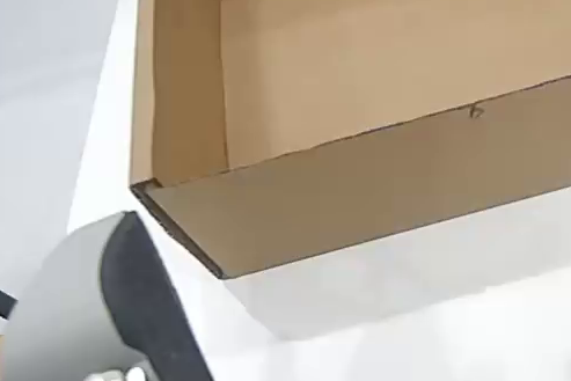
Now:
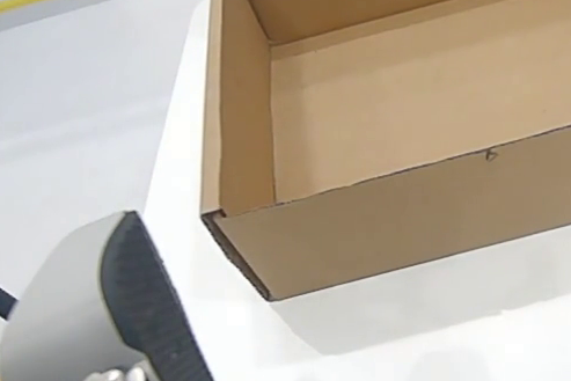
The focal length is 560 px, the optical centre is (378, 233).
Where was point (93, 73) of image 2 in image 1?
[41, 20]
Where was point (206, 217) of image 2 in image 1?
[137, 188]
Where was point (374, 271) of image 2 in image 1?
[343, 243]
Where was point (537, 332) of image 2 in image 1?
[527, 312]
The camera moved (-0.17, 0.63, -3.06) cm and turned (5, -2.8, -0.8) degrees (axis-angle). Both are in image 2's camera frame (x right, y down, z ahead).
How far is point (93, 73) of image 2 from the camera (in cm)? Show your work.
Same point in image 1: (41, 20)
Lens distortion: too large to triangulate
Estimated depth ≈ 136.6 cm
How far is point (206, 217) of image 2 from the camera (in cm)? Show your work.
Same point in image 1: (137, 188)
Lens distortion: small
Without the rotation = (137, 188) rotated by (-5, 2.8, 0.8) degrees = (170, 234)
Parallax in x = 170 − 206 = -36 px
Pixels from centre = 170 − 378 = -208 px
Depth = (focal length × move right − pixels from centre × move ahead) / parallax = (560 × (-0.17) − (-208) × (-3.06)) / (-36) = (-95.2 − 636.48) / (-36) = -731.68 / (-36) = 20.3 cm
